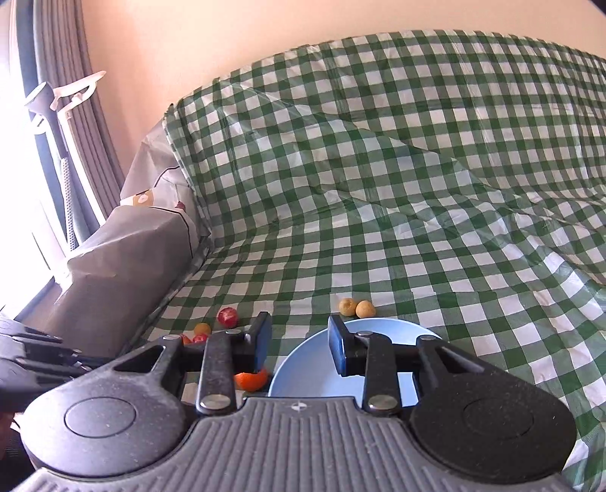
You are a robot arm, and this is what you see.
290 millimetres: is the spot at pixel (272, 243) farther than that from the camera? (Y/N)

Y

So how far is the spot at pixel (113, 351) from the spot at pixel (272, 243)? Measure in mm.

393 millimetres

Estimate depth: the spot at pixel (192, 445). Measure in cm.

4.2 centimetres

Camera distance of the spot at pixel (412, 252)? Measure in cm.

47.4 centimetres

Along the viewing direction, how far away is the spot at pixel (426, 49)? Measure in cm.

49.6 centimetres

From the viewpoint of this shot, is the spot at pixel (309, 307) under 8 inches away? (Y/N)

N

